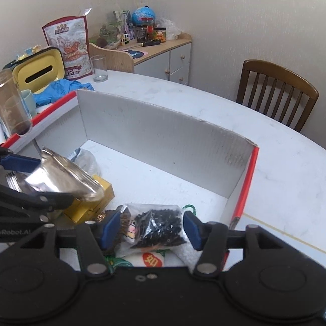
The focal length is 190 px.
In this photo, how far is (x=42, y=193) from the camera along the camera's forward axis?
0.131 meters

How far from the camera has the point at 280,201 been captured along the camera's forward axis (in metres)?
0.262

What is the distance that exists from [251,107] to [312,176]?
80.6 cm

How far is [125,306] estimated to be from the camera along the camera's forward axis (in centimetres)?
3.8

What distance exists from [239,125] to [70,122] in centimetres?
34.4

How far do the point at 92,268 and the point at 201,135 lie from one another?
191mm

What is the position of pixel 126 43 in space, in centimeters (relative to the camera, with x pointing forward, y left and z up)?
(79.5, 17.6, 61.1)

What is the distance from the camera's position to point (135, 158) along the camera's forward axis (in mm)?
307

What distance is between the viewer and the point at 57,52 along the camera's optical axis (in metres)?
0.438

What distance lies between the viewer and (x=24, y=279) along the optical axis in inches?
1.50

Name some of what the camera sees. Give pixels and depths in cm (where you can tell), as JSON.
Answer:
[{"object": "yellow carton", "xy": [96, 201]}, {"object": "white marble-look table", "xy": [294, 175], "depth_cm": 29.9}]

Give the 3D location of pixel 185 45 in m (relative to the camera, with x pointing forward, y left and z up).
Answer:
(0.881, -0.133, 0.651)

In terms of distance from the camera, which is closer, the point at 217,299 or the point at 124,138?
the point at 217,299

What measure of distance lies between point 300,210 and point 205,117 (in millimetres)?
273

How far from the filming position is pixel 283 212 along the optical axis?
249 millimetres

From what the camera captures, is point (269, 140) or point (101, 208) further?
point (269, 140)

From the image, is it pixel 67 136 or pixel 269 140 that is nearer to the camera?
pixel 67 136

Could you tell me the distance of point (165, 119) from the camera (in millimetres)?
229
